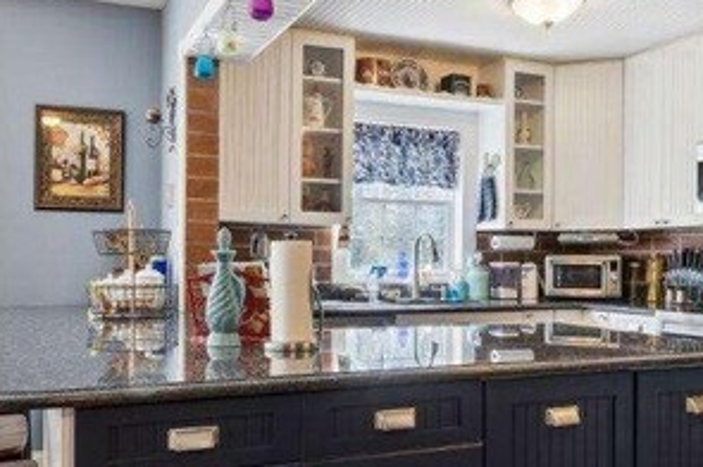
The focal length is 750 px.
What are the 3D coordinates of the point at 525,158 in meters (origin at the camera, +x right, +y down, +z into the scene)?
(1.13, -0.49, 4.94)

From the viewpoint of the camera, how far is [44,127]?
13.7 feet

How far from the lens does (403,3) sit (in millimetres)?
3842

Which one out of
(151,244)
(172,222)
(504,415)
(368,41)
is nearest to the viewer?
(504,415)

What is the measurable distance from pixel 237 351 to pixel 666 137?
3.39 metres

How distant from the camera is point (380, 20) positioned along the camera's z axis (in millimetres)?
4147

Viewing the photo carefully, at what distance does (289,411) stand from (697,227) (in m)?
3.67

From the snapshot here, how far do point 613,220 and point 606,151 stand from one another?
45cm

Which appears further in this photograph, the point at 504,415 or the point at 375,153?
the point at 375,153

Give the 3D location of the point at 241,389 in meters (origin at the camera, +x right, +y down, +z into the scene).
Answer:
(-0.24, 0.34, 1.61)

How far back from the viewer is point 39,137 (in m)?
4.17

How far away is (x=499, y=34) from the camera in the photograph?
4368mm

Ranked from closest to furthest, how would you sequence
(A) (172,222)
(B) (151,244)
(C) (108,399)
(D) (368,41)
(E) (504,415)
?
(C) (108,399), (E) (504,415), (B) (151,244), (A) (172,222), (D) (368,41)

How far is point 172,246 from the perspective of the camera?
378 centimetres

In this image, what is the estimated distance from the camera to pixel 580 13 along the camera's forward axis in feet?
13.0

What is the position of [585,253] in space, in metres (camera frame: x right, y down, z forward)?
(1.62, 0.14, 5.25)

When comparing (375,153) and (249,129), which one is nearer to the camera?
(249,129)

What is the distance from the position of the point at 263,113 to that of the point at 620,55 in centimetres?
232

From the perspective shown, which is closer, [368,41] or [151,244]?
[151,244]

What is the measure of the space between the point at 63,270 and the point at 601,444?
10.4ft

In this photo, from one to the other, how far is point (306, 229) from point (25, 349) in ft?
8.47

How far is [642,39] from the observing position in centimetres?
442

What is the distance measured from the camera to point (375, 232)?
4926 mm
